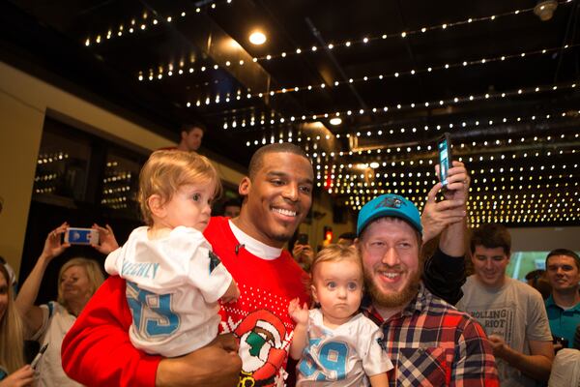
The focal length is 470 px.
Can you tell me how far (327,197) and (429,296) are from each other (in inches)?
328

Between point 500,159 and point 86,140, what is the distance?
15.9 feet

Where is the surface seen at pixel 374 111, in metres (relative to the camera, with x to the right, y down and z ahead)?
(0.75, -0.72, 4.12)

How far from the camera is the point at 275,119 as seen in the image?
509 centimetres

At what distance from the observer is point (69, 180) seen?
224 inches

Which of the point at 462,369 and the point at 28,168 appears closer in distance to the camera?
the point at 462,369

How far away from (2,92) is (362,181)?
11.9ft

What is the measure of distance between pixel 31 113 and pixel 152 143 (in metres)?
1.82

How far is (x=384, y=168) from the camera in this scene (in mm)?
4246

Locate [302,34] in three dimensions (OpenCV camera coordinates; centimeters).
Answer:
(13, -171, 502)

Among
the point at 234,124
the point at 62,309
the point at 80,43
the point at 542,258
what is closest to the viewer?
the point at 62,309

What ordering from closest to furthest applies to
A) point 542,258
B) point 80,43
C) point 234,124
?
1. point 80,43
2. point 234,124
3. point 542,258

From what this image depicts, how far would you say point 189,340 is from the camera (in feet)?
5.11

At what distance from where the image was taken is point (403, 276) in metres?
1.88

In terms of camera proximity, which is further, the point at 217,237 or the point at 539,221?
the point at 539,221

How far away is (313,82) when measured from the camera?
5.33 metres

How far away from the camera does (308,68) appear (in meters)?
5.16

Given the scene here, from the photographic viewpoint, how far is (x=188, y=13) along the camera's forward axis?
12.7ft

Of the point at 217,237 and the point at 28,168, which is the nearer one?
the point at 217,237

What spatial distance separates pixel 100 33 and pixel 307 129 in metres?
2.11

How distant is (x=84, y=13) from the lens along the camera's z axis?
3.87 m

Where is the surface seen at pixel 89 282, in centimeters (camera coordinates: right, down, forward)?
(-153, 68, 357)

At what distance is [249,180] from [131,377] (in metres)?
1.03
